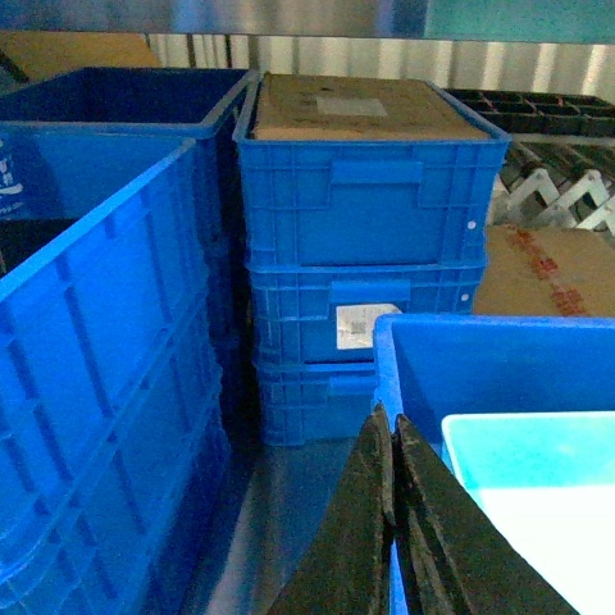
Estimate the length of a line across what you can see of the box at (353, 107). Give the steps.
Physical size ≈ 27.5 cm
Opposite edges: (258, 107), (451, 107)
Size in pixels = 451 - 258 = 193 px
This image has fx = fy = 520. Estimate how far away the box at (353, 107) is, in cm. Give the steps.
Distance = focal length * physical size / size in pixels = 520 * 27.5 / 193 = 74.1 cm
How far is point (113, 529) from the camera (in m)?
0.43
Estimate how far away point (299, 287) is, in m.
0.65
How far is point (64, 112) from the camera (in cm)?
83.7
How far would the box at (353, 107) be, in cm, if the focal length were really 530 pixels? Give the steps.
Distance = focal length * physical size / size in pixels = 530 * 27.5 / 193 = 75.5 cm
